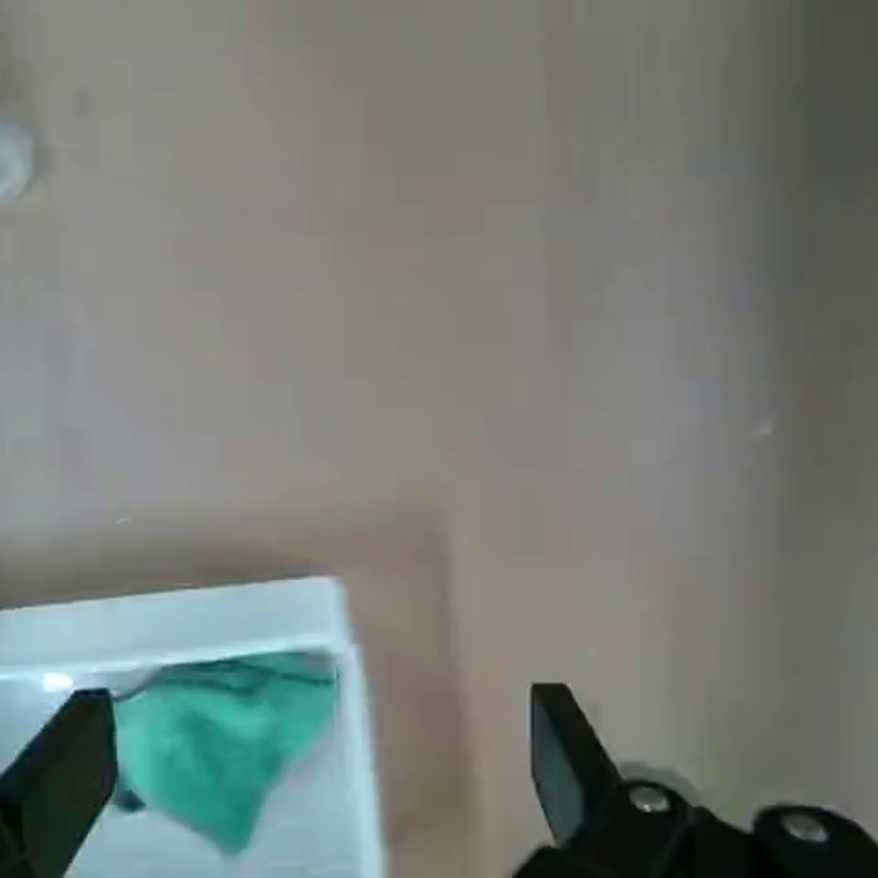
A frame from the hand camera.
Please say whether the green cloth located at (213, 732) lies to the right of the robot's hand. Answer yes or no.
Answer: No.
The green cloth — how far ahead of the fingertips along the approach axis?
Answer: 23.1 centimeters.
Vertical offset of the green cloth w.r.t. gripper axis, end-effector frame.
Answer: Down 13.9 centimeters.
